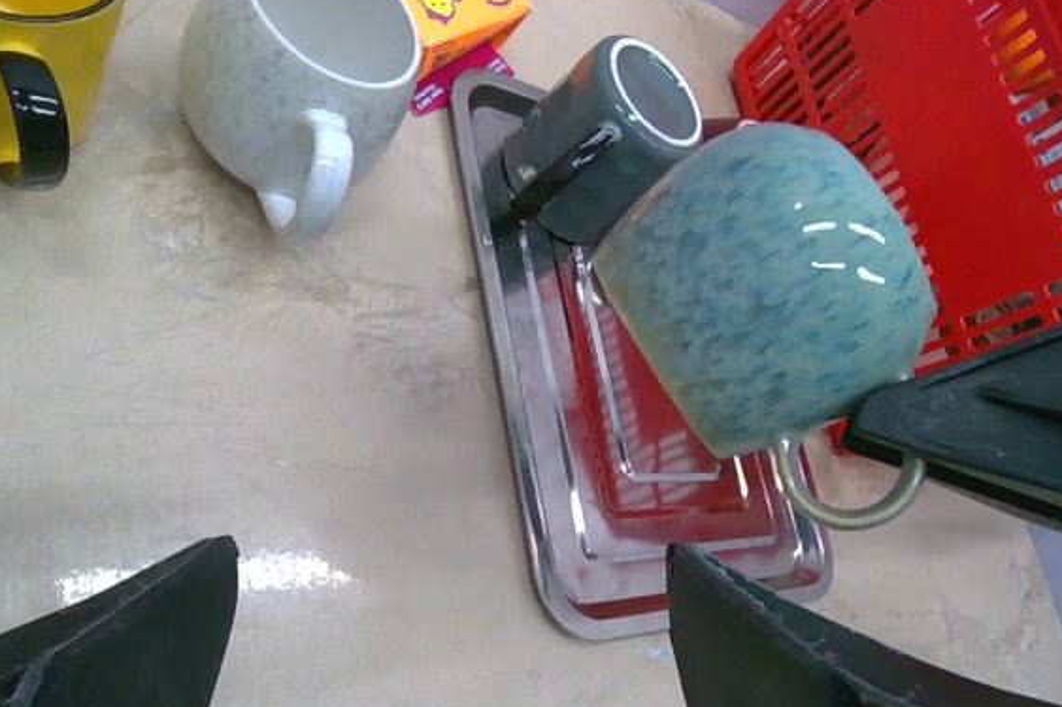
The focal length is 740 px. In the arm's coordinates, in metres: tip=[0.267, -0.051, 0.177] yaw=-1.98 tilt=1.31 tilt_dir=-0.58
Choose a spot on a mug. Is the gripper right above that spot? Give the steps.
Mug: at (298, 65)
Going straight down, the gripper lands at: (231, 650)
Offset right in the picture ≈ -0.027 m (as if seen from straight overhead; perspective puts the point's pixel right of the landing spot)
Offset up in the picture ≈ 0.201 m
Picture right, in the arm's axes = (cos(yaw), sin(yaw)) = (cos(-1.98), sin(-1.98)) = (-0.398, -0.917)
Picture up, in the arm's axes = (-sin(yaw), cos(yaw)) = (0.917, -0.398)
Move = offset right · picture right + offset up · picture up = -0.027 · (-0.398, -0.917) + 0.201 · (0.917, -0.398) = (0.195, -0.055) m
Target = tip + move = (0.267, -0.051) + (0.195, -0.055) = (0.462, -0.106) m
Length of the move = √(0.195² + (-0.055)²) = 0.203 m
Lined up (within 0.02 m)? 0.203 ≥ 0.02, so no
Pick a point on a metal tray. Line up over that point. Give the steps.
Metal tray: at (597, 559)
Going straight down, the gripper lands at: (231, 650)
Offset right in the picture ≈ 0.184 m
Offset up in the picture ≈ 0.060 m
Picture right, in the arm's axes = (cos(yaw), sin(yaw)) = (cos(-1.98), sin(-1.98)) = (-0.398, -0.917)
Picture up, in the arm's axes = (-sin(yaw), cos(yaw)) = (0.917, -0.398)
Move = offset right · picture right + offset up · picture up = 0.184 · (-0.398, -0.917) + 0.060 · (0.917, -0.398) = (-0.018, -0.193) m
Target = tip + move = (0.267, -0.051) + (-0.018, -0.193) = (0.249, -0.244) m
Length of the move = √((-0.018)² + (-0.193)²) = 0.194 m
Already lined up (within 0.02 m)? 0.194 ≥ 0.02, so no
